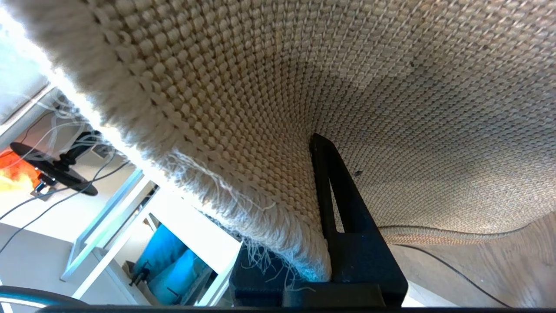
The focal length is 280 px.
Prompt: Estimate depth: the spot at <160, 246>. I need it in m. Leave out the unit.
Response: 1.39

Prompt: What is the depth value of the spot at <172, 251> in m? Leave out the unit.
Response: 1.40

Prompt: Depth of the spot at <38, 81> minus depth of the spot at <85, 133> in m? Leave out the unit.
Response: -0.57

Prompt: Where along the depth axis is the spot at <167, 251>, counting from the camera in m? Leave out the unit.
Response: 1.39

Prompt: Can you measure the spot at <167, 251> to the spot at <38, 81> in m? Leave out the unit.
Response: 0.88

